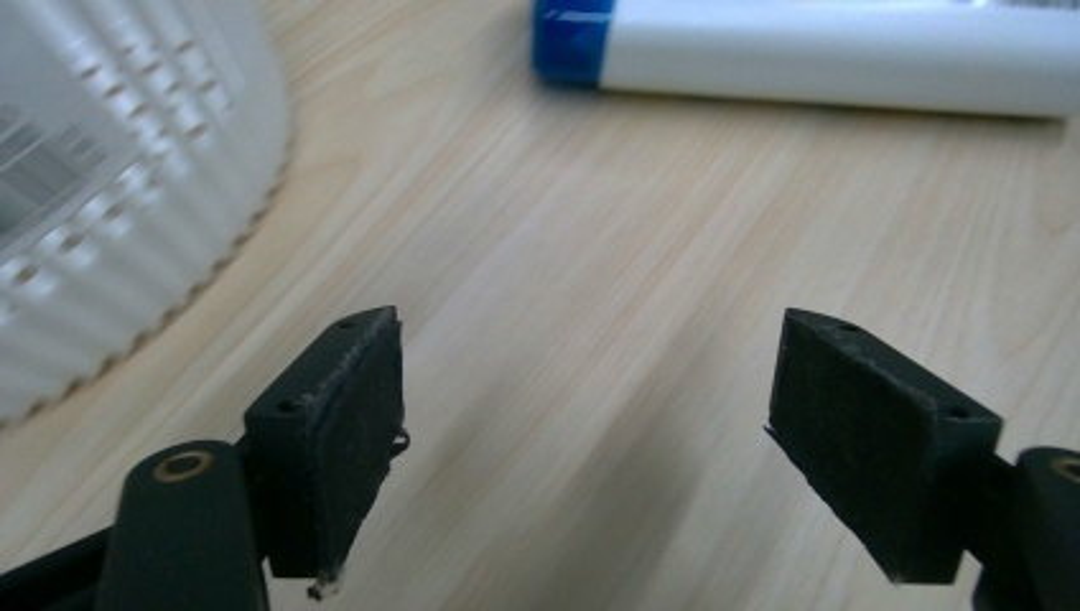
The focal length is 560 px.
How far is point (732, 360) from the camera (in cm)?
13.7
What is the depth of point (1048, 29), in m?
0.139
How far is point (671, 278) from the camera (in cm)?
14.5
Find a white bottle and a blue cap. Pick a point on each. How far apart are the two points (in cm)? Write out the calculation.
White bottle: pixel (905, 54), depth ≈ 14.1 cm
Blue cap: pixel (564, 52), depth ≈ 15.2 cm
Difference in the image plane ≈ 8.7 cm
Depth difference = 15.2 − 14.1 = 1.1 cm
Distance = √(difference in the image plane² + depth difference²) = √(8.7² + 1.1²) = 8.8 cm
